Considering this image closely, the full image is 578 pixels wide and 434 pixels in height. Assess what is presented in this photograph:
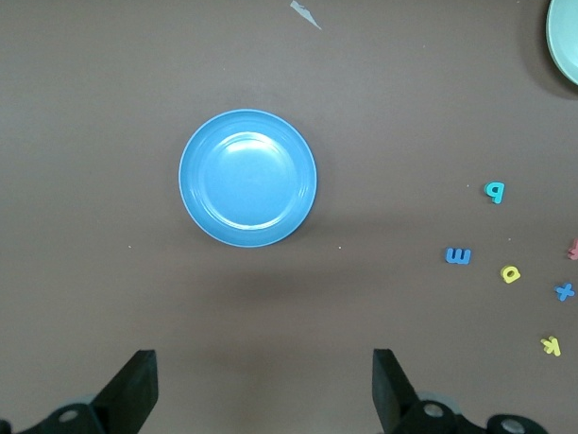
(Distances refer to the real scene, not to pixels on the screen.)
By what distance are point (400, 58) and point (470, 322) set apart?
0.425 m

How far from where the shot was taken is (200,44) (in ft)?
1.686

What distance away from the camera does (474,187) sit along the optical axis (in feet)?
1.801

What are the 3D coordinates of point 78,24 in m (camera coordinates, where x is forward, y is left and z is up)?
(0.509, 0.294, 0.270)

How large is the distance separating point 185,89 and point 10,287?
421 millimetres

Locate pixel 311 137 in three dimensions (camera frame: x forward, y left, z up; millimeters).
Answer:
(537, -32, 116)

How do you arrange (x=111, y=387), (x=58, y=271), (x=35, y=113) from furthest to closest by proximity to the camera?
(x=58, y=271), (x=35, y=113), (x=111, y=387)

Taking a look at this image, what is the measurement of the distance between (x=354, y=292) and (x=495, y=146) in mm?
304

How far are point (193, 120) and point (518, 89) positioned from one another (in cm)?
47.2

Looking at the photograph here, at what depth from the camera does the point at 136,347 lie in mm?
595

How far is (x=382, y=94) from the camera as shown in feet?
1.725

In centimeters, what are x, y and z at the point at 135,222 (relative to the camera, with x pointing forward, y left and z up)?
(55.8, 23.5, -0.9)

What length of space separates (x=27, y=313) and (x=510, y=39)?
84.1cm

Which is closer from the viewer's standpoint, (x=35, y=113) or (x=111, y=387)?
(x=111, y=387)

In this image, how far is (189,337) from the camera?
1.939ft

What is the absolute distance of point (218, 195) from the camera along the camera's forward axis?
54.4cm

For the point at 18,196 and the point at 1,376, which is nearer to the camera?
the point at 18,196

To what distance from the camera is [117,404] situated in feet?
0.378

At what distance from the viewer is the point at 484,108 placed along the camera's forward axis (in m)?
0.529

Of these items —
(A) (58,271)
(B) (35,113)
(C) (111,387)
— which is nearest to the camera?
(C) (111,387)

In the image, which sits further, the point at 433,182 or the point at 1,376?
the point at 1,376

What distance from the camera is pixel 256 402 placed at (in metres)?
0.612

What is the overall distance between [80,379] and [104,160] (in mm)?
369
